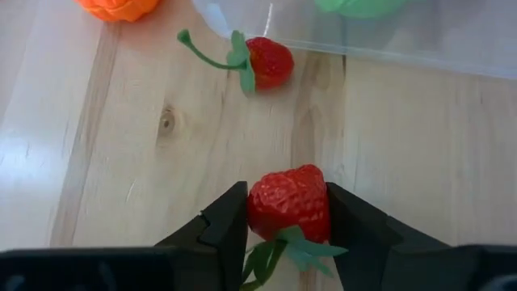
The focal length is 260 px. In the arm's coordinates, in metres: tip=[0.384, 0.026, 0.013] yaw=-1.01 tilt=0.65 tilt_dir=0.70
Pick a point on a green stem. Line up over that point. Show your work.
Green stem: at (279, 246)
Going straight down, the gripper lands at: (285, 194)
Error right in the image ≈ -0.003 m
Error up in the image ≈ -0.019 m
Image right, in the arm's axes = (cos(yaw), sin(yaw)) = (cos(-1.01), sin(-1.01)) = (0.532, -0.847)
Image up, in the arm's axes = (-sin(yaw), cos(yaw)) = (0.847, 0.532)
Move = error right × image right + error up × image up = -0.003 × (0.532, -0.847) + (-0.019) × (0.847, 0.532) = (-0.018, -0.008) m
Target = tip + move = (0.384, 0.026) + (-0.018, -0.008) = (0.366, 0.018) m
Distance to move = √((-0.018)² + (-0.008)²) = 0.01970 m
Lined up already (within 0.02 m)? 0.01970 < 0.02, so yes
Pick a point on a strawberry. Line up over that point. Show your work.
Strawberry: at (259, 57)
Going straight down, the gripper lands at: (285, 194)
Error right in the image ≈ -0.009 m
Error up in the image ≈ 0.057 m
Image right, in the arm's axes = (cos(yaw), sin(yaw)) = (cos(-1.01), sin(-1.01)) = (0.532, -0.847)
Image up, in the arm's axes = (-sin(yaw), cos(yaw)) = (0.847, 0.532)
Move = error right × image right + error up × image up = -0.009 × (0.532, -0.847) + 0.057 × (0.847, 0.532) = (0.043, 0.038) m
Target = tip + move = (0.384, 0.026) + (0.043, 0.038) = (0.427, 0.064) m
Distance to move = √(0.043² + 0.038²) = 0.057 m
Lined up already (within 0.02 m)? 0.057 ≥ 0.02, so no
